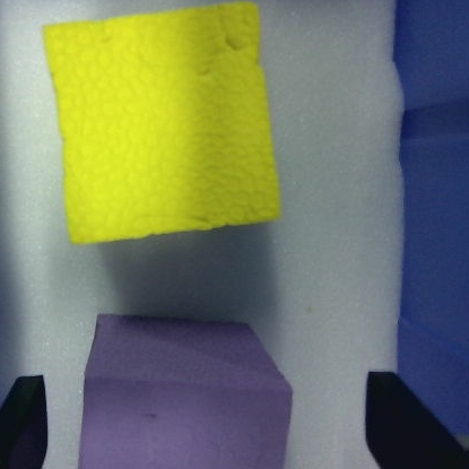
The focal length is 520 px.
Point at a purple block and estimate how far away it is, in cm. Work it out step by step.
Location: (187, 394)
Edges: (85, 391), (290, 404)
Size in pixels = sqrt((290 - 85)**2 + (404 - 391)**2) = 205 px
Actual size ~ 5.8 cm
Depth = focal length * actual size / size in pixels = 520 * 5.8 / 205 = 14.7 cm
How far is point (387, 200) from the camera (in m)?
0.202
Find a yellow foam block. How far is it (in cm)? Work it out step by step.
Location: (162, 90)
Edges: (150, 15), (176, 230)
Size in pixels = sqrt((176 - 150)**2 + (230 - 15)**2) = 217 px
Actual size ~ 5.7 cm
Depth = focal length * actual size / size in pixels = 520 * 5.7 / 217 = 13.7 cm
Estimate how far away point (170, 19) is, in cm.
13.8
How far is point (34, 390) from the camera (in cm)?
13.1
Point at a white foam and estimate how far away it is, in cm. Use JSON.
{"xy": [312, 276], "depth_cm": 20.2}
